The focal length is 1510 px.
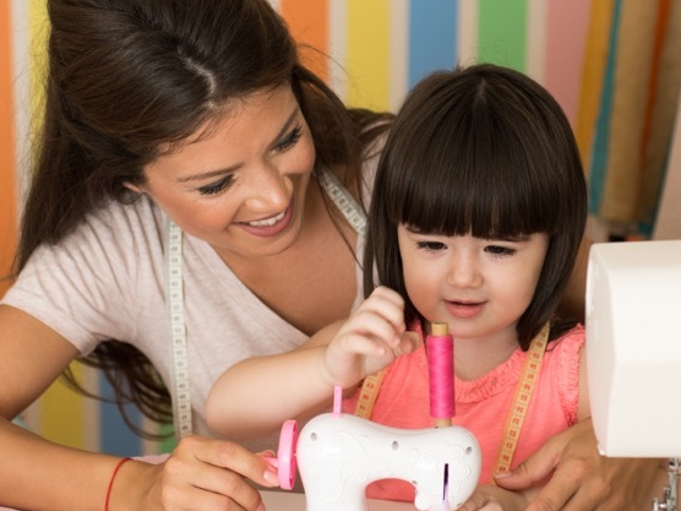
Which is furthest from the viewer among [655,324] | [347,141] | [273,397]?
[347,141]

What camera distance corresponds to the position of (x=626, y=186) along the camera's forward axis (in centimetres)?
256

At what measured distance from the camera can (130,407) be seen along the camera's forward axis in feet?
10.3

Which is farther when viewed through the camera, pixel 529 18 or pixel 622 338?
pixel 529 18

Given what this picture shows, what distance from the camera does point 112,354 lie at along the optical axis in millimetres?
2089

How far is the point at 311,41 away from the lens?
3019mm

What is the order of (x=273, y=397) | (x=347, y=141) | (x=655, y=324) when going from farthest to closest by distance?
(x=347, y=141) → (x=273, y=397) → (x=655, y=324)

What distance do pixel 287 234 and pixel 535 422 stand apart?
380 millimetres

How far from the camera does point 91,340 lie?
1.93 m

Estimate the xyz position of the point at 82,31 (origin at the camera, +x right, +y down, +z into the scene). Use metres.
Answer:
(-0.29, -0.25, 1.73)

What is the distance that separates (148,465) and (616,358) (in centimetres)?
58

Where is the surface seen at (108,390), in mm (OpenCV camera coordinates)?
(-481, 281, 3216)

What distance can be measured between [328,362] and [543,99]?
447 mm

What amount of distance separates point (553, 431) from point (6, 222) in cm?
166

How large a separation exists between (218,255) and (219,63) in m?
0.36

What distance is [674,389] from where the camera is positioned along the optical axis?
3.99 feet

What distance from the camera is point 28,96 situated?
2.99 m

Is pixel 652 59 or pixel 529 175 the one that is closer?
pixel 529 175

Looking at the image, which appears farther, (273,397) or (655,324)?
(273,397)

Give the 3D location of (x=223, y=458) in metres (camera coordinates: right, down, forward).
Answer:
(-0.11, 0.19, 1.46)

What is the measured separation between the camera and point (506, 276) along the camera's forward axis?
171 centimetres

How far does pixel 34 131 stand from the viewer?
6.77ft

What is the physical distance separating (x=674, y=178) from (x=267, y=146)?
3.07 feet
